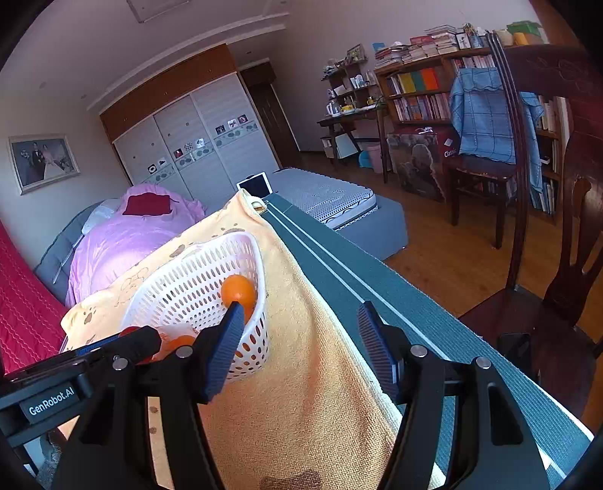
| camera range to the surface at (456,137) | 1.30m. |
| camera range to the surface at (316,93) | 3.19m. |
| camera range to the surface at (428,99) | 1.44m. |
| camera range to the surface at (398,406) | 0.12m. |
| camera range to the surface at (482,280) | 0.86m. |
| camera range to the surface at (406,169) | 1.73m. |
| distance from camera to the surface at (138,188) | 1.85m. |
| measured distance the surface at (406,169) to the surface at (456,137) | 0.53m. |
